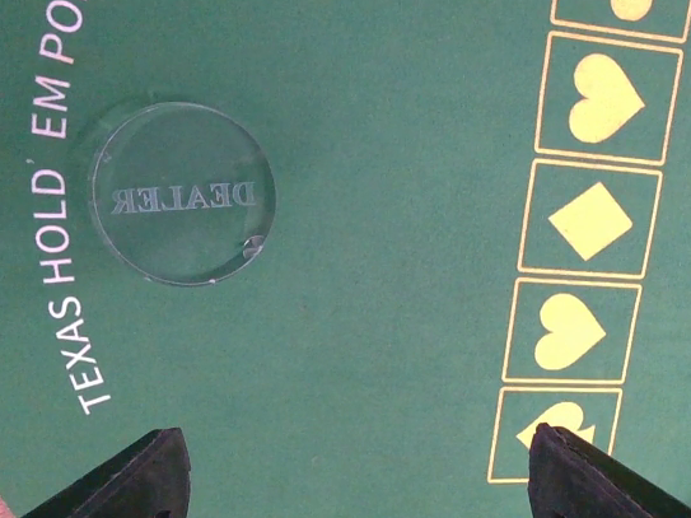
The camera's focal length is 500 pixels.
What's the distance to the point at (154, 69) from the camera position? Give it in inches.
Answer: It's roughly 6.5 in from the lens.
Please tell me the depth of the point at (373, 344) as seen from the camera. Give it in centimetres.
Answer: About 19.0 cm.
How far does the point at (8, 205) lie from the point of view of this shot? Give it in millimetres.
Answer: The camera is 166 mm from the point at (8, 205).
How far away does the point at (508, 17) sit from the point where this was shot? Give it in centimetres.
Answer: About 17.7 cm.
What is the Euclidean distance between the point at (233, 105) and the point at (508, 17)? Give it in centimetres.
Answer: ~10.2 cm
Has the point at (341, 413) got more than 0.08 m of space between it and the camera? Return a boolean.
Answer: true
